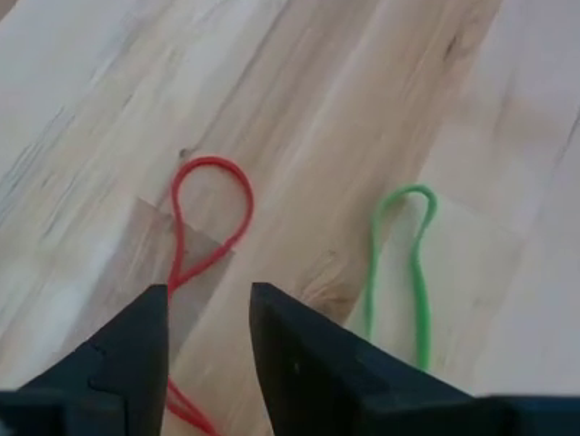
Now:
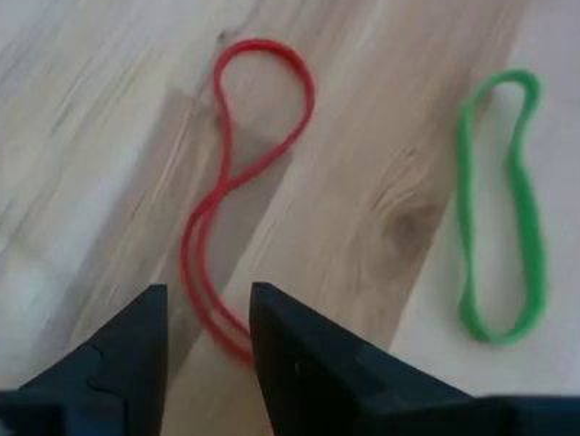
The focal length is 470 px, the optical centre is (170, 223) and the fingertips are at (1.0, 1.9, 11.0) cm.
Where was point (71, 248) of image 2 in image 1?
[55, 330]
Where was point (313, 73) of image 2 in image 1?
[253, 185]
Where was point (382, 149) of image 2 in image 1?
[306, 250]
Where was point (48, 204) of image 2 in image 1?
[37, 298]
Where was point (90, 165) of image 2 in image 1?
[73, 263]
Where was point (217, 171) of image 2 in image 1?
[171, 267]
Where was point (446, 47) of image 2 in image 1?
[363, 163]
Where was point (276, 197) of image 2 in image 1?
[219, 289]
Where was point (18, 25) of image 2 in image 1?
[23, 143]
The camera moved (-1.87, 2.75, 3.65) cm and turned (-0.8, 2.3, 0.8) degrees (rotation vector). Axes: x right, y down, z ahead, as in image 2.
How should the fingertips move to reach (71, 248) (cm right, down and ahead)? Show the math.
Same point in image 1: (55, 330)
Lens distortion: small
Corrected for the turn = (55, 330) rotated by (0.8, -2.3, -0.8) degrees = (37, 326)
Parallax in y = 326 - 248 = 78 px
Pixels from centre = 326 - 223 = 103 px
Depth = (focal length * move down - pixels from centre * move ahead) / parallax = (470 * 2.75 - 103 * 3.65) / 78 = (1292.5 - 375.95) / 78 = 916.55 / 78 = 11.8 cm
Right of the camera = (x - centre x) * depth / focal length = (71 - 170) * 11.8 / 470 = -2.5 cm
Down from the camera = (y - centre y) * depth / focal length = (248 - 223) * 11.8 / 470 = 0.6 cm
From the fingertips = (right, down, depth) - fingertips = (-2.5, 0.6, 11.8) - (1.0, 1.9, 11.0) = (-3.5, -1.3, 0.8) cm
Between the fingers? maybe
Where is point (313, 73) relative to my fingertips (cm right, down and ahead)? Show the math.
Same point in image 1: (253, 185)
Lens distortion: small
Corrected for the turn = (253, 185) rotated by (0.8, -2.3, -0.8) degrees = (233, 178)
Parallax in y = 178 - 73 = 105 px
Pixels from centre = 178 - 223 = -45 px
Depth = (focal length * move down - pixels from centre * move ahead) / parallax = (470 * 2.75 - (-45) * 3.65) / 105 = (1292.5 - (-164.25)) / 105 = 1456.75 / 105 = 13.9 cm
Right of the camera = (x - centre x) * depth / focal length = (313 - 170) * 13.9 / 470 = 4.2 cm
Down from the camera = (y - centre y) * depth / focal length = (73 - 223) * 13.9 / 470 = -4.4 cm
From the fingertips = (right, down, depth) - fingertips = (4.2, -4.4, 13.9) - (1.0, 1.9, 11.0) = (3.2, -6.3, 2.9) cm
Between the fingers? no
